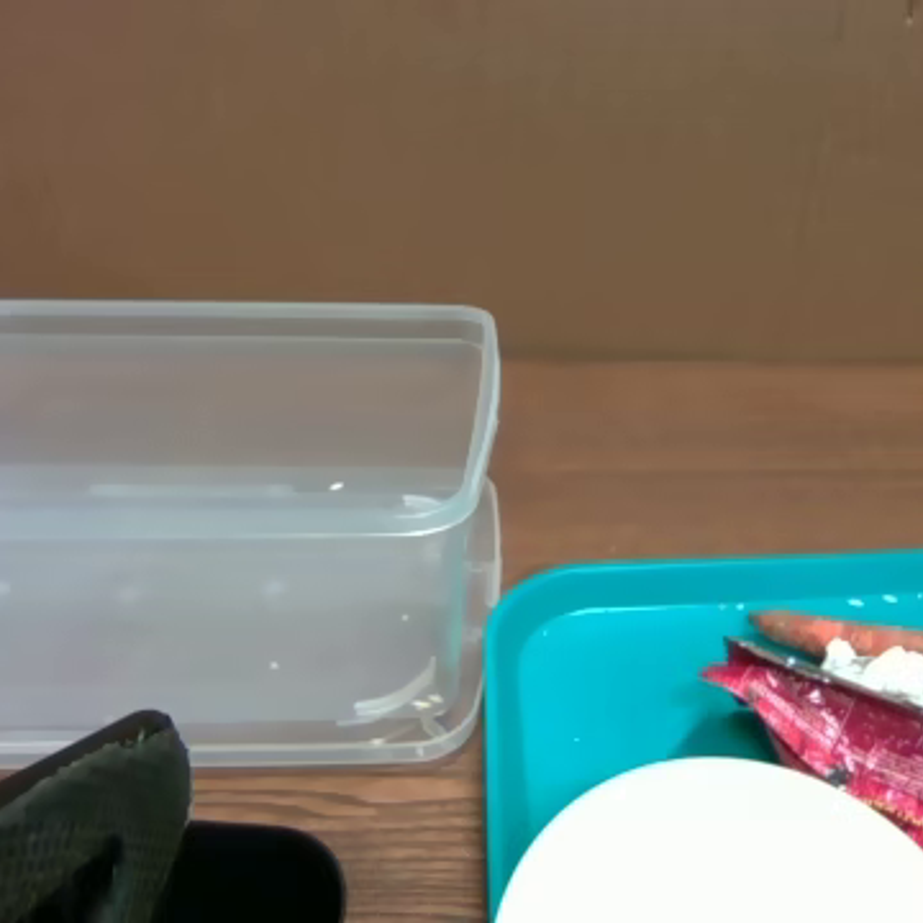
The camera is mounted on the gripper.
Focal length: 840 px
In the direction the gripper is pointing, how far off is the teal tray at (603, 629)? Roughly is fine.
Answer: About 9in.
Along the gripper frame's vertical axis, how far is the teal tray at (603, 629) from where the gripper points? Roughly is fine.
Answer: 6in down.
